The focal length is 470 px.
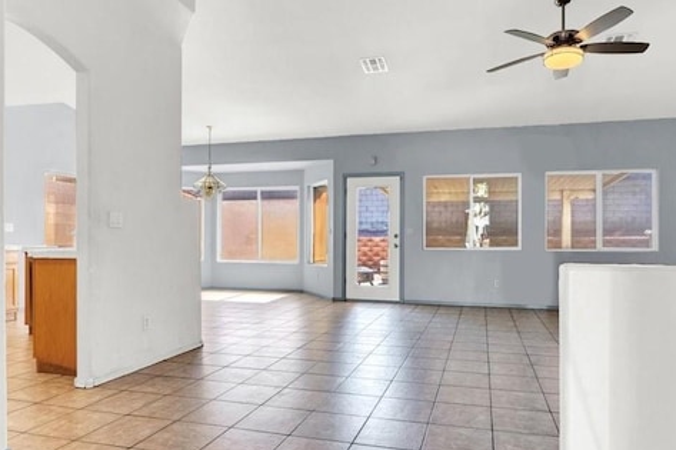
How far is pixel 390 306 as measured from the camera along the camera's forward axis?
24.0 ft

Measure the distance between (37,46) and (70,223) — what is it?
12.4ft

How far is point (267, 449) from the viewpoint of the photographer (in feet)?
7.30

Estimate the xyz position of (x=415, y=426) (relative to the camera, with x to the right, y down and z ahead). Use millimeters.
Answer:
(418, 1088, 2494)

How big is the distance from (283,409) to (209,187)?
5589mm

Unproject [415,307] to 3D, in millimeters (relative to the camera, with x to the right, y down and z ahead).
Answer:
(1191, 1274, 7174)

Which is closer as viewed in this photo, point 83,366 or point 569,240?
point 83,366

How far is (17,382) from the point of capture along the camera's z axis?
133 inches

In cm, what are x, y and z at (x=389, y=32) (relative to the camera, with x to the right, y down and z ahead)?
(48, -176, 441)

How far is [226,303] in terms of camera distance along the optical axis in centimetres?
771

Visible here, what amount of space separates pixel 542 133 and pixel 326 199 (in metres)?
3.87

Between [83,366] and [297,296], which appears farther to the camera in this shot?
[297,296]

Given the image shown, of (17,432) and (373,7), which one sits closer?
(17,432)

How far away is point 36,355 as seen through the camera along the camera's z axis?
3.67 metres

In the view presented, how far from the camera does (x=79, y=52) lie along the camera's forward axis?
3.20 metres

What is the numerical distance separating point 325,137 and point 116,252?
5267 millimetres

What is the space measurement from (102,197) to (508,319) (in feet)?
16.2

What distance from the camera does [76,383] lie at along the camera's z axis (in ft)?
10.6

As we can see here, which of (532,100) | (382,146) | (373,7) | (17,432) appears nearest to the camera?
(17,432)

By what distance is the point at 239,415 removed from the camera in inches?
106

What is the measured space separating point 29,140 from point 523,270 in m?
7.49

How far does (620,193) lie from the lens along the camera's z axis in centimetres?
694

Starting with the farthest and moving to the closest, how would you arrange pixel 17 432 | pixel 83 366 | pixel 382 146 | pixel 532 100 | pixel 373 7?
pixel 382 146 → pixel 532 100 → pixel 373 7 → pixel 83 366 → pixel 17 432
